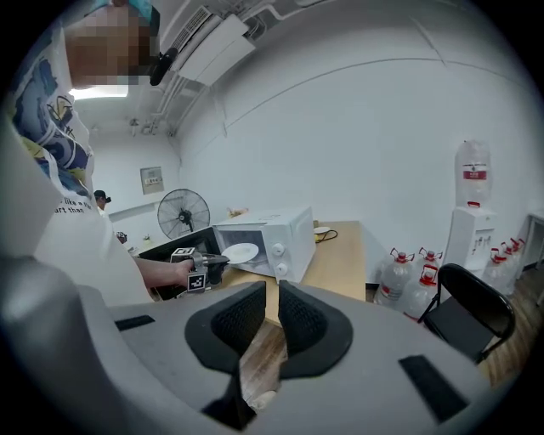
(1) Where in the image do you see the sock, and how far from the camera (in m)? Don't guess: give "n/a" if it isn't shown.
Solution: n/a
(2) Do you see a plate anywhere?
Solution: Yes.
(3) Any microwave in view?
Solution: Yes.
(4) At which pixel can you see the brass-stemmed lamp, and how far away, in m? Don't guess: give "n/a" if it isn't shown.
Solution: n/a
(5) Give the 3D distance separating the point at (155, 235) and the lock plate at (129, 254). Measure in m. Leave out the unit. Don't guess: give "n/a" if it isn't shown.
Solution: n/a
